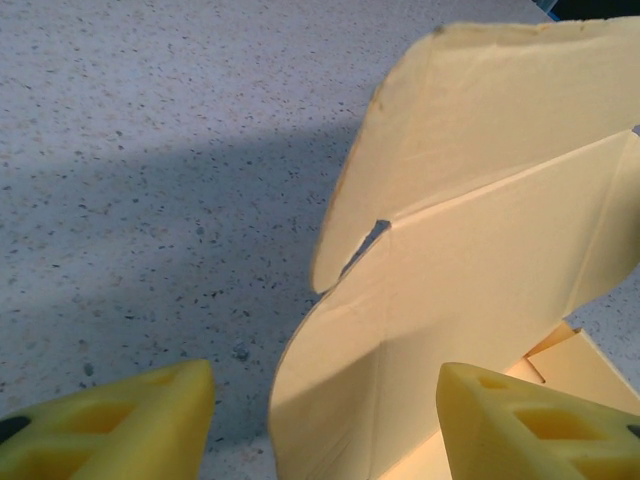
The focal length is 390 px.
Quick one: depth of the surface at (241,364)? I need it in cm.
approx. 18.2 cm
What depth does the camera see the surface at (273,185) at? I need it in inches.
approx. 9.8 in
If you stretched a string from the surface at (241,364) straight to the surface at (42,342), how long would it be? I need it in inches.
approx. 3.3 in
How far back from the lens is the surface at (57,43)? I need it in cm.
approx. 26.2 cm
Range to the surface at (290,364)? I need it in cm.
approx. 8.1 cm
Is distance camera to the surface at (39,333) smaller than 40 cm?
yes
